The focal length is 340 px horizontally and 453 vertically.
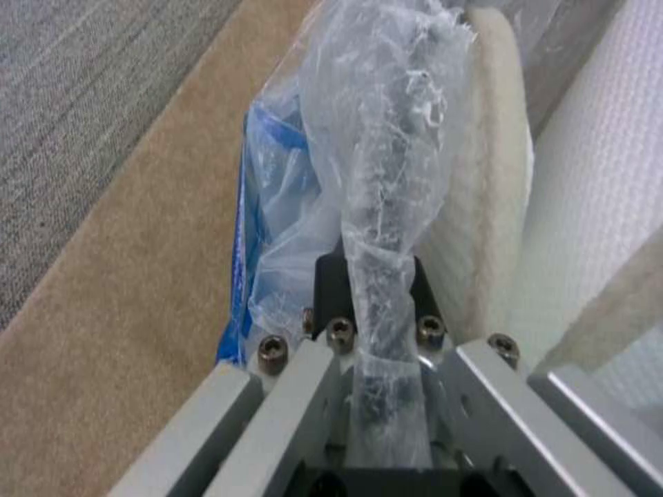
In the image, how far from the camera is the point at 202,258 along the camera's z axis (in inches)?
15.74

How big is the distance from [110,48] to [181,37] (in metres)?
0.100

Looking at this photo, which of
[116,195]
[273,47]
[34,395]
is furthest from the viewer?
[273,47]

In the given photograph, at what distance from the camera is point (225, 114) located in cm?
48.6

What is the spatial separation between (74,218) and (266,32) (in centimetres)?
36.3

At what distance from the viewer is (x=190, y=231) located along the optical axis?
40.9cm

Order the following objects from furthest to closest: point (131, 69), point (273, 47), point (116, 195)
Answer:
point (273, 47) → point (131, 69) → point (116, 195)

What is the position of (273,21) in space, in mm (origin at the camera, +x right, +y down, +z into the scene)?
(-101, -301, 585)

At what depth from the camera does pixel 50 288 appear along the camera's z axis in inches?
13.84

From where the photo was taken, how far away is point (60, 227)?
37.9 centimetres

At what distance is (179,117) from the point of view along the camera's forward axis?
0.467 metres

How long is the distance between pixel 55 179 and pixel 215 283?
21.7 cm

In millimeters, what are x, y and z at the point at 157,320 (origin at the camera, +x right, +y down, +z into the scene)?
(-188, 57, 364)

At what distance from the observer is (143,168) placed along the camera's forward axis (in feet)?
1.399

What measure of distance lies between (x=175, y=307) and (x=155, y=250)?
0.201ft

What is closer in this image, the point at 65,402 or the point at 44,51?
the point at 65,402

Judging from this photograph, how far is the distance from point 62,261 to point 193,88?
0.245 m

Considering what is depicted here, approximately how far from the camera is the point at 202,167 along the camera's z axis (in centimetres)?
44.5

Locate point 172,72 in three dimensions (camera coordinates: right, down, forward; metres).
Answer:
(-0.236, -0.198, 0.495)

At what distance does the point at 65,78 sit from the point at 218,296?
324 millimetres

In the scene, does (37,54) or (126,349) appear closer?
(126,349)

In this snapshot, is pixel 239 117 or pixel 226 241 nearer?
pixel 226 241

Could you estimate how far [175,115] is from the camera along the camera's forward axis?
1.534 ft
